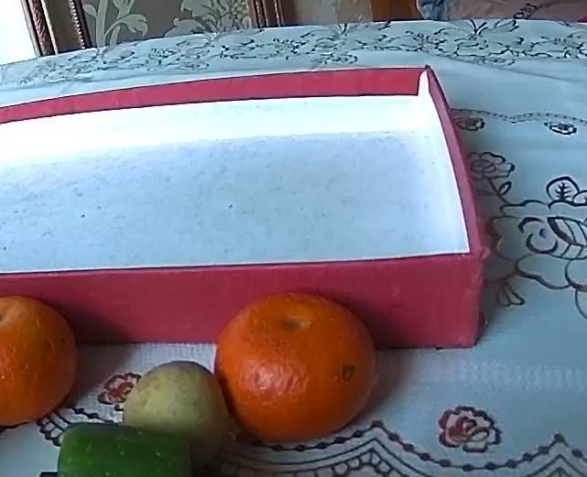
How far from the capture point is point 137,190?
33.3 cm

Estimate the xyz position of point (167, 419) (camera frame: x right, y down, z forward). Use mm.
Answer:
(-30, 44, 161)

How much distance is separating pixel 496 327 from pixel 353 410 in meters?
0.069

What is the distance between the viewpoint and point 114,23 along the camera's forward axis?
979mm

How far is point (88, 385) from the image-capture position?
20.8 cm

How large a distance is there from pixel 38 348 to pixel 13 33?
0.890 m

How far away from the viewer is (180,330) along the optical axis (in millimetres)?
216

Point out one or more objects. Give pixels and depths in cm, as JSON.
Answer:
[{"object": "small yellowish fruit", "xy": [179, 402], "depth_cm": 16.3}]

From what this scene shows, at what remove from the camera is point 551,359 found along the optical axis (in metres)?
0.203

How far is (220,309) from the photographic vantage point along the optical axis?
0.209 metres

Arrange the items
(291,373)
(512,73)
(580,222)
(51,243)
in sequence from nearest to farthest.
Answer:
1. (291,373)
2. (580,222)
3. (51,243)
4. (512,73)

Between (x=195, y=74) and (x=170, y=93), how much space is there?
0.503 feet

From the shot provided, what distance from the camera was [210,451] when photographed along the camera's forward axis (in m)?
0.165

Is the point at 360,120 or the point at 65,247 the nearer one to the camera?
the point at 65,247

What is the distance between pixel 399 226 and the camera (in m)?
0.278

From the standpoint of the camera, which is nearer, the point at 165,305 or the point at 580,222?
the point at 165,305

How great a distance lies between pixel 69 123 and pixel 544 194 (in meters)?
0.265

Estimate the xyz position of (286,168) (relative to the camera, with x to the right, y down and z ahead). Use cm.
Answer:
(-0.3, -3.4, 33.4)
